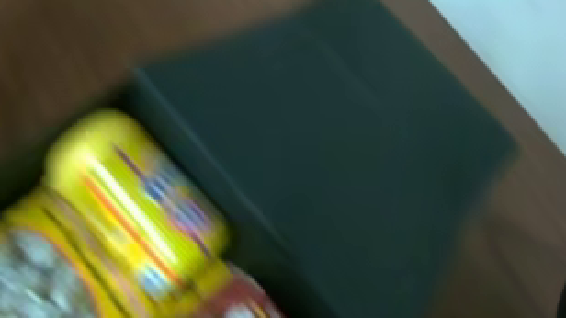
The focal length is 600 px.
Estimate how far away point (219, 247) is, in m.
0.310
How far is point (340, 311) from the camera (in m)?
0.296
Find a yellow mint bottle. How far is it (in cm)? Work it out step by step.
Location: (158, 225)
Endpoints: (69, 131), (201, 272)
Apparent size = sqrt((201 - 69)^2 + (272 - 131)^2) = 193 px
Physical size ≈ 9.8 cm
Depth = focal length * physical size / apparent size = 600 * 9.8 / 193 = 30.5 cm
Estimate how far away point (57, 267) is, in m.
0.310
